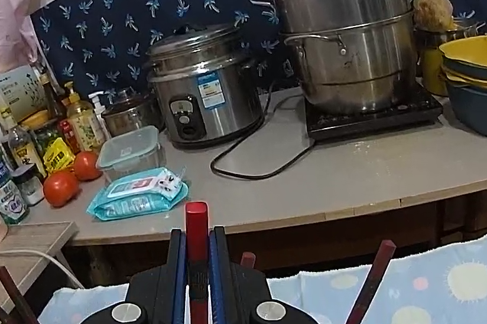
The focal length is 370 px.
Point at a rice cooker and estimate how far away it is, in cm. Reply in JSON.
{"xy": [200, 72], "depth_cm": 78.7}
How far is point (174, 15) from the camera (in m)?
1.03
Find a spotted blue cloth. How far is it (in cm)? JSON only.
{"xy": [98, 32], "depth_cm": 112.0}
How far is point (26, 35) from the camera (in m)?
1.14
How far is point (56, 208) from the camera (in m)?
0.81
